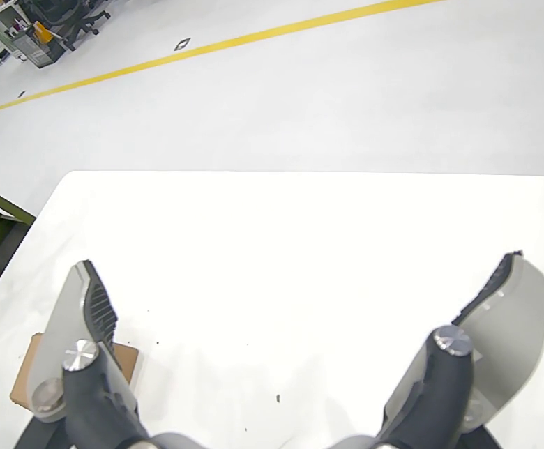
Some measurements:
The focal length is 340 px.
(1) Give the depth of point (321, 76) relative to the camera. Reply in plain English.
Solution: In camera coordinates, point (321, 76) has a depth of 156.5 cm.
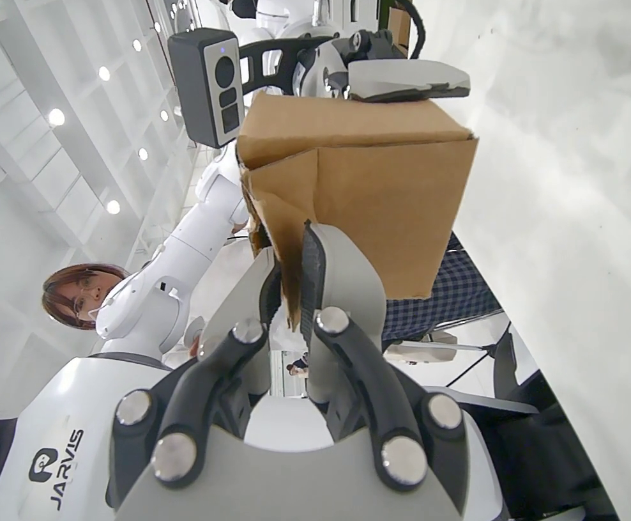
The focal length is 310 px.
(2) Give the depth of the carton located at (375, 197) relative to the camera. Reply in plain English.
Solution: In camera coordinates, the carton located at (375, 197) has a depth of 13.1 cm.
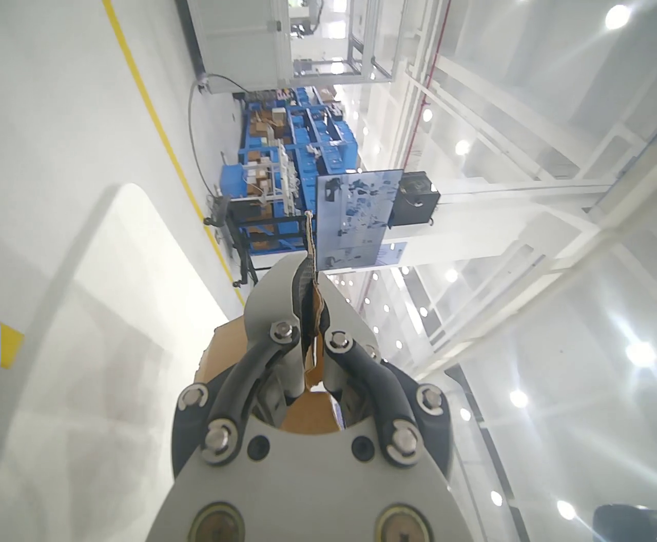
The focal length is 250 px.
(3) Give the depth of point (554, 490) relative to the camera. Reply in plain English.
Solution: In camera coordinates, point (554, 490) has a depth of 325.9 cm.
